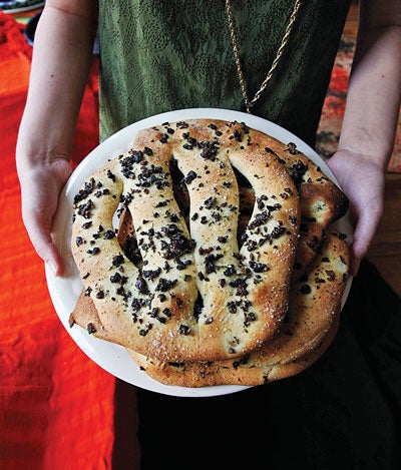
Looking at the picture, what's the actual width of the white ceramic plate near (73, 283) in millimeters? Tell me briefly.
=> The width across the white ceramic plate near (73, 283) works out to 307 mm.
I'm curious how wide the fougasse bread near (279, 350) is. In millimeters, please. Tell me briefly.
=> Side to side, the width of the fougasse bread near (279, 350) is about 211 mm.
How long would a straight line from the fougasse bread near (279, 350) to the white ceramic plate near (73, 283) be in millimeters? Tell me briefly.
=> From the fougasse bread near (279, 350) to the white ceramic plate near (73, 283) it is 220 mm.
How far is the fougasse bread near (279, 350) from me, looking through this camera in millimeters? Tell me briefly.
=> In camera coordinates, the fougasse bread near (279, 350) has a depth of 713 mm.
